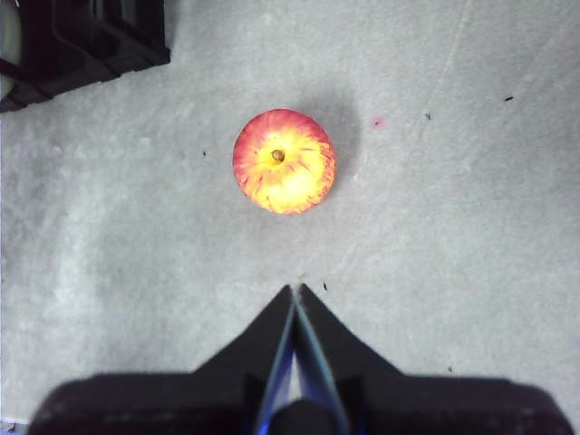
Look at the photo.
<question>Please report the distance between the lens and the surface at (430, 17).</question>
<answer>About 30.5cm.</answer>
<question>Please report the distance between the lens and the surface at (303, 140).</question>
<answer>About 27.2cm.</answer>
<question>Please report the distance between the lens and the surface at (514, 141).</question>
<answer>About 27.7cm.</answer>
